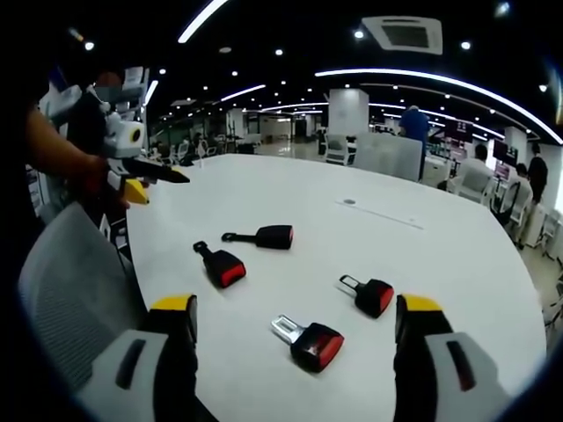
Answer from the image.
What is the distance between the camera and pixel (195,229)? (in cm) Return JSON. Answer: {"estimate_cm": 42.9}
Can you estimate how far pixel (199,214) is from pixel (195,229)? (in cm) Return JSON. Answer: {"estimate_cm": 9.8}
Quick one: pixel (360,85) or pixel (199,214), which is farther out from the camera? Return JSON. Answer: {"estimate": "pixel (360,85)"}
the depth at pixel (211,161)? (in cm) Return JSON. Answer: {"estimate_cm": 142.9}
